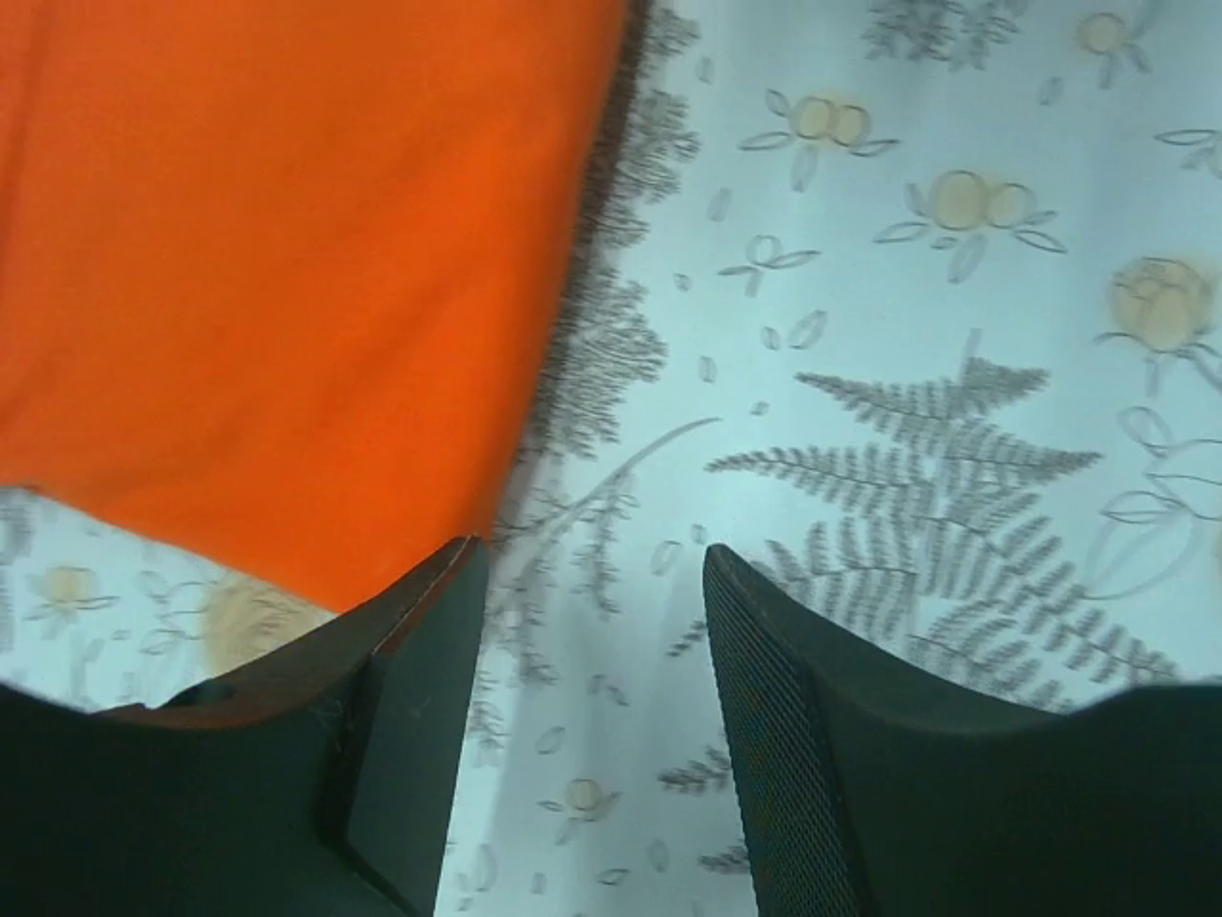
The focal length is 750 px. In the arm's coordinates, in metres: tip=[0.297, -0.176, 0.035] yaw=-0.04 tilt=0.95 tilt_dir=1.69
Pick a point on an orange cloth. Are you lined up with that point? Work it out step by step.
Orange cloth: pixel (291, 214)
Where the gripper would land if lowered vertically: (614, 549)
Gap right in the image ≈ -0.082 m
Gap up in the image ≈ 0.083 m
Image right, in the arm's axes = (cos(yaw), sin(yaw)) = (cos(-0.04), sin(-0.04)) = (0.999, -0.040)
Image up, in the arm's axes = (-sin(yaw), cos(yaw)) = (0.040, 0.999)
Move = gap right · image right + gap up · image up = -0.082 · (0.999, -0.040) + 0.083 · (0.040, 0.999) = (-0.079, 0.086) m
Goal = tip + move = (0.297, -0.176) + (-0.079, 0.086) = (0.218, -0.090) m
Length of the move = √((-0.079)² + 0.086²) = 0.117 m
Lined up (within 0.02 m)? 0.117 ≥ 0.02, so no
